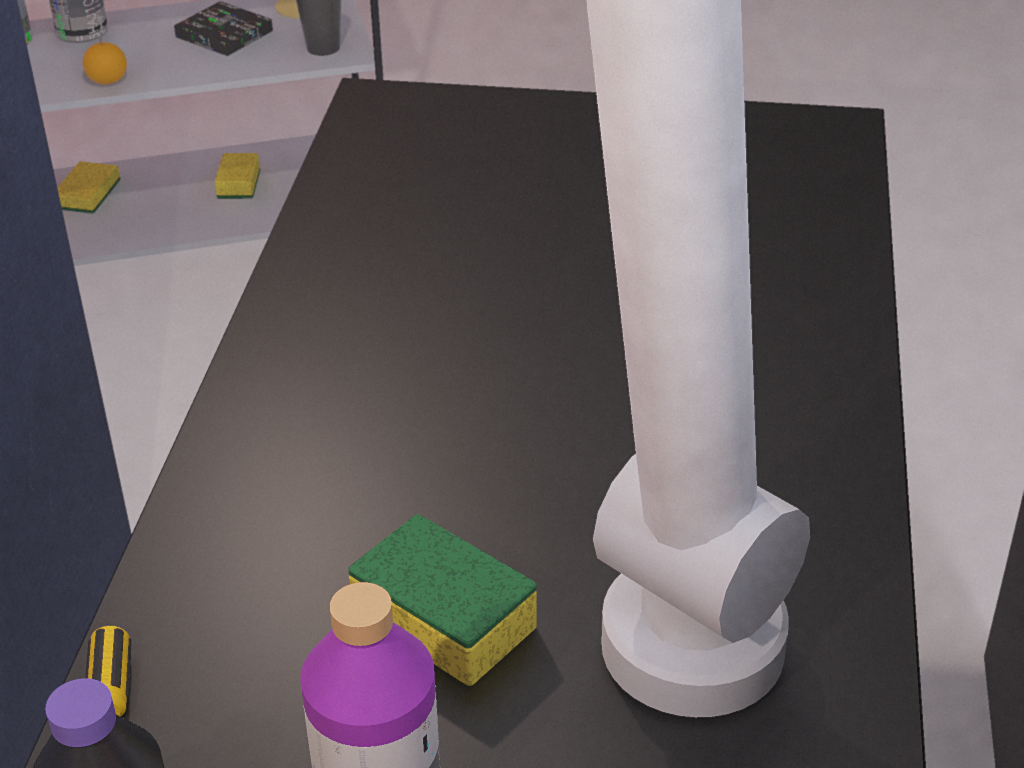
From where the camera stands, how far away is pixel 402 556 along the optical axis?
1.013 m

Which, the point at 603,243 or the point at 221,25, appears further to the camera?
the point at 221,25

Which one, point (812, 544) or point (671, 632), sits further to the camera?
point (812, 544)

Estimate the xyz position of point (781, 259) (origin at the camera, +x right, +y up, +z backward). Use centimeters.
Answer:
(21.4, 9.9, -132.5)

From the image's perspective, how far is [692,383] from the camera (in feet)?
2.654

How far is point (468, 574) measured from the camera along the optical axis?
1000 mm

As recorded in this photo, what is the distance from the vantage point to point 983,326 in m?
2.443

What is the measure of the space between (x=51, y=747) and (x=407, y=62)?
245.2cm

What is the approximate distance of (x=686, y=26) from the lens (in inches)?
26.22

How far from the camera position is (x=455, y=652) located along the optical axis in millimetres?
970

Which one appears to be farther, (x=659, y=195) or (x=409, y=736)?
(x=409, y=736)

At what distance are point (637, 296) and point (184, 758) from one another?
388 mm

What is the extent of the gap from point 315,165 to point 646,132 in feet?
2.563

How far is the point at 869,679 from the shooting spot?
3.224 ft

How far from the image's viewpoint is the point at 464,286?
1.302 m

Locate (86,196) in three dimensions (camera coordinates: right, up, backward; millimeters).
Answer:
(-685, 302, -2682)

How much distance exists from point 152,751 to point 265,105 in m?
2.305
